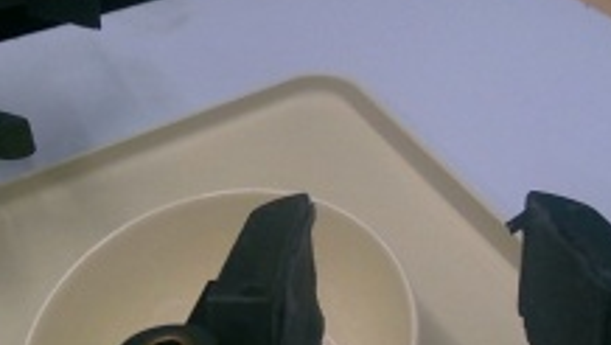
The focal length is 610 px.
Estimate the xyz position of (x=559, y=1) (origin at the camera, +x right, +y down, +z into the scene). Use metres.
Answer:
(0.192, -0.130, 0.451)

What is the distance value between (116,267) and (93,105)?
8.26 inches

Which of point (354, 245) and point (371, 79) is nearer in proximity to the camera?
point (354, 245)

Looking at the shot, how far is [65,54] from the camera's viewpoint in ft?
1.515

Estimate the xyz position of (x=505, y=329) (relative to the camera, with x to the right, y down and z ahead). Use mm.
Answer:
(84, 66, 247)

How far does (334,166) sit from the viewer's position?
1.101 ft

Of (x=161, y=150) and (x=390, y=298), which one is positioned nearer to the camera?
(x=390, y=298)

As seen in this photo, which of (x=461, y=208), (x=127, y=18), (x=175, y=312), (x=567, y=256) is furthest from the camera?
(x=127, y=18)

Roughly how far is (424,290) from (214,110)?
6.78 inches

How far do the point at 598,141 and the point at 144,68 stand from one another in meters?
0.300

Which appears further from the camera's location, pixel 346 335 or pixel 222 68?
pixel 222 68

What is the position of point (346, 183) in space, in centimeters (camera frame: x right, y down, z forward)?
(2.2, 0.6, 32.5)

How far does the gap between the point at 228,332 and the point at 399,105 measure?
1.039 ft

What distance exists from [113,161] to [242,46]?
0.456 ft

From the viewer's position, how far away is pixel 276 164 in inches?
13.52

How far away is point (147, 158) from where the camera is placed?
1.183ft

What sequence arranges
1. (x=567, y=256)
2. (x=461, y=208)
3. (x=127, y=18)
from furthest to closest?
(x=127, y=18) → (x=461, y=208) → (x=567, y=256)

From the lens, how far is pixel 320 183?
1.074 ft

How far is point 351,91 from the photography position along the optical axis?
372 millimetres

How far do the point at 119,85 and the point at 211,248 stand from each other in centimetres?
21.9

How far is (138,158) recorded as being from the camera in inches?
14.18

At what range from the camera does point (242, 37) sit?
1.497 feet

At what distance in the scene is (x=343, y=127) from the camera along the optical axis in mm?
359
